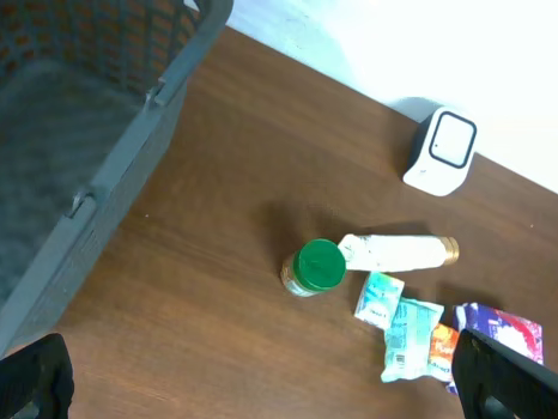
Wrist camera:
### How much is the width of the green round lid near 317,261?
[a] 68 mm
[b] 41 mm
[a]

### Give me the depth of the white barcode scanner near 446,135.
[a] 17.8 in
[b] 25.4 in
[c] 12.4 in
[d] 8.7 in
[b]

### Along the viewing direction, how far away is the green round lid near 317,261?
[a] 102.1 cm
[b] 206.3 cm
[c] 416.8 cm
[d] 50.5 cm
[d]

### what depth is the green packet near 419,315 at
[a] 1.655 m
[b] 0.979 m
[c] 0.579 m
[c]

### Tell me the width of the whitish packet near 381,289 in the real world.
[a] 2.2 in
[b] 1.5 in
[a]

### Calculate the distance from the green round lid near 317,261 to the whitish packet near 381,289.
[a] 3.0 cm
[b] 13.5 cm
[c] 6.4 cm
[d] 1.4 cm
[b]

